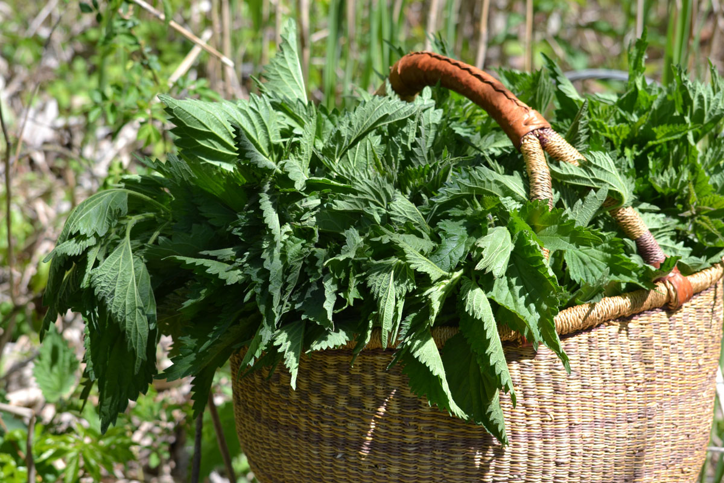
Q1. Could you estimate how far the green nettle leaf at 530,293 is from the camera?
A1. about 63.6 centimetres

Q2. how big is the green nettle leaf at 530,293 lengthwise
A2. about 9.2 centimetres

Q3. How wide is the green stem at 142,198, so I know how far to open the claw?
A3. about 0.4 centimetres

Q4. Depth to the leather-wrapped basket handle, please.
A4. about 68.9 centimetres

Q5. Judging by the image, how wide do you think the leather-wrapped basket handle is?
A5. about 2.8 centimetres

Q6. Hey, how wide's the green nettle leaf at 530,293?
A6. about 4.0 centimetres

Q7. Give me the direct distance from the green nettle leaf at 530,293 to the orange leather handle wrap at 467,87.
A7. about 17.4 centimetres

